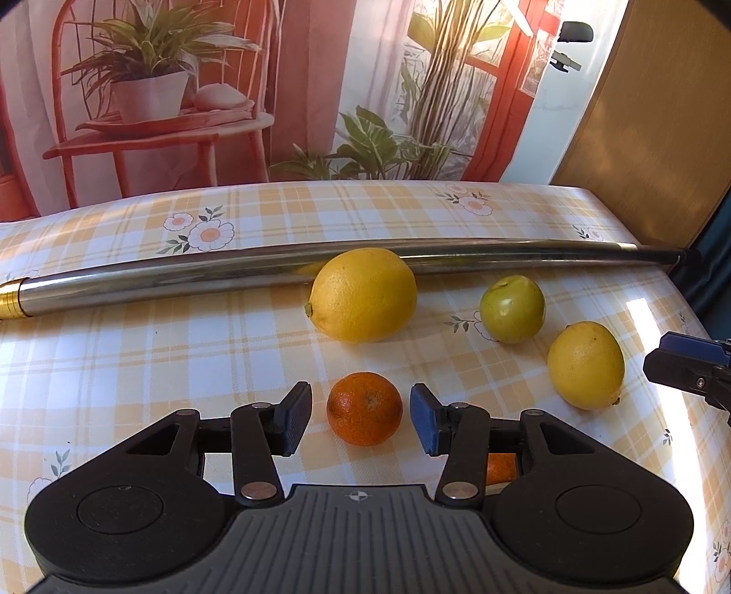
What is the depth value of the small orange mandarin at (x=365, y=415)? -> 6.0 in
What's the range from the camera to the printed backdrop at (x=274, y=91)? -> 18.7 in
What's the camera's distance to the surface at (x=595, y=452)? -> 2.5 in
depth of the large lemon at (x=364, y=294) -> 7.0 in
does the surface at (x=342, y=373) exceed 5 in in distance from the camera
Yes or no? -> yes
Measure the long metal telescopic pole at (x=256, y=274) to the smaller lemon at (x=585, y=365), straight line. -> 8.5 in
